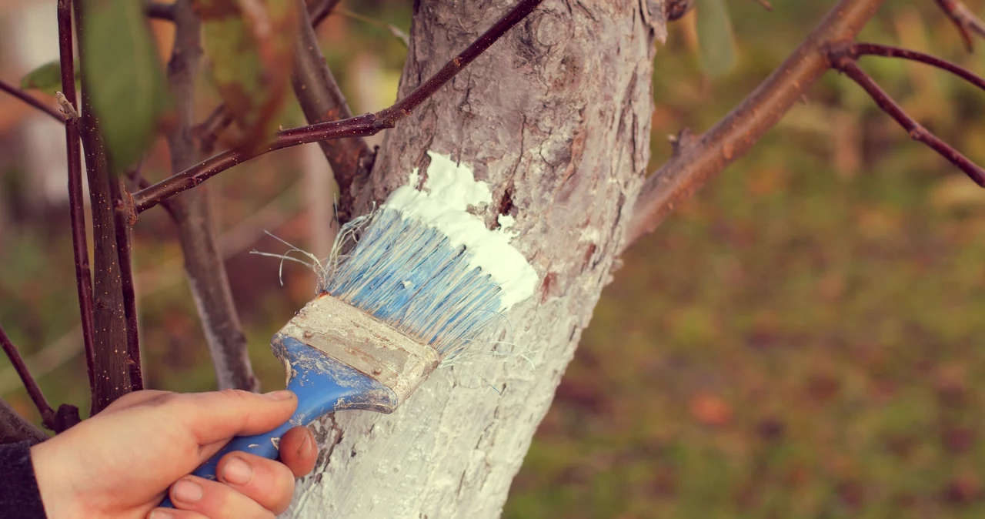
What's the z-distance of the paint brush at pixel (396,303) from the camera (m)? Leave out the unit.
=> 0.623
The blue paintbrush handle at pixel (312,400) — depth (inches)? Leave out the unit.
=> 23.5
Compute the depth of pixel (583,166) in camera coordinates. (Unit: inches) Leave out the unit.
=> 23.3
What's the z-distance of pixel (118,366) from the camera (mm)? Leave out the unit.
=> 572
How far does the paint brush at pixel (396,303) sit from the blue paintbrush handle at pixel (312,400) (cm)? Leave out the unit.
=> 6.5
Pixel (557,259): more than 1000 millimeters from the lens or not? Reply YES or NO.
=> NO
